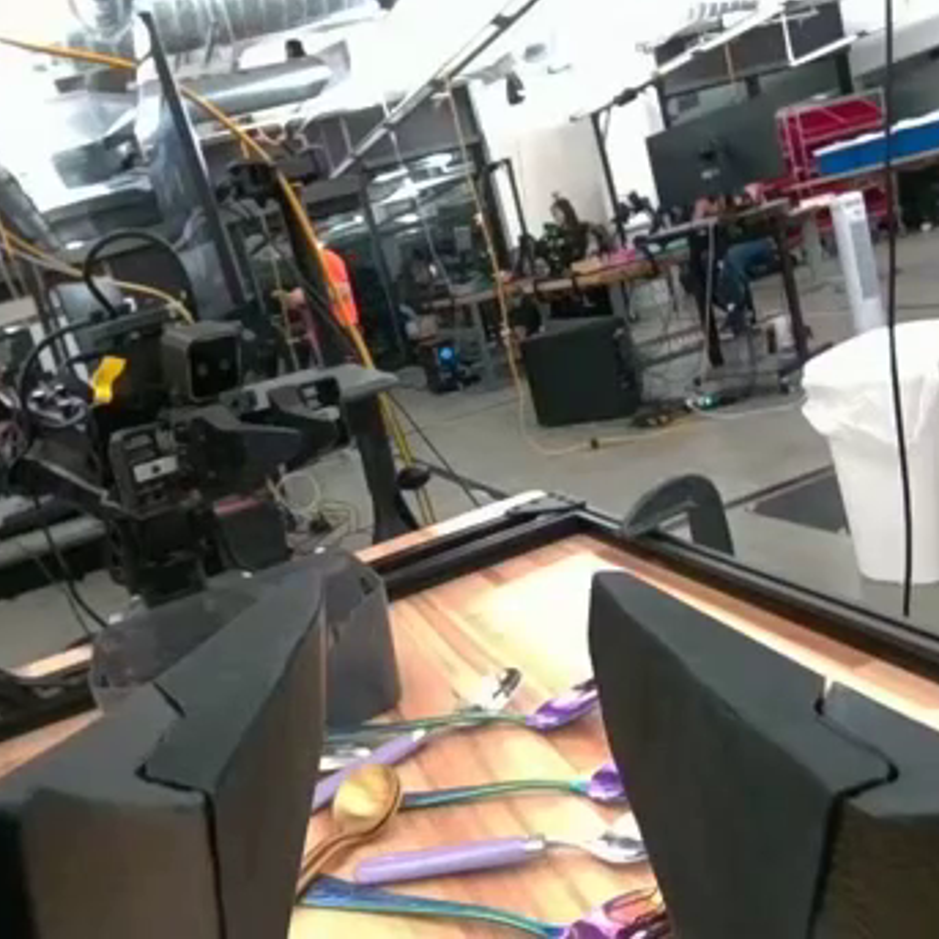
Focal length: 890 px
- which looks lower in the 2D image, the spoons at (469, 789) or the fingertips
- The spoons at (469, 789).
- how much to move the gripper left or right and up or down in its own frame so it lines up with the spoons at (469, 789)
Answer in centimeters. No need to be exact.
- Right 3 centimeters, down 28 centimeters.
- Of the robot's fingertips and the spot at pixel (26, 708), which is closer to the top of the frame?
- The robot's fingertips.
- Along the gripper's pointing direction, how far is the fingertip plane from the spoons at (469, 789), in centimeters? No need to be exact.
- 29 centimeters.
